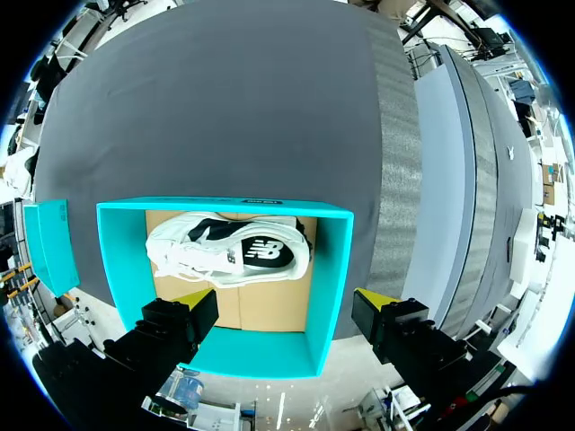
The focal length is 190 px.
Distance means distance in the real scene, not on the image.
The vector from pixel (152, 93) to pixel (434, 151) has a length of 70cm.
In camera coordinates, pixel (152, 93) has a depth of 28cm.
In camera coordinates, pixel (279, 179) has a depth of 33cm.
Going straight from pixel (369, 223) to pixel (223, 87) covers 40cm.
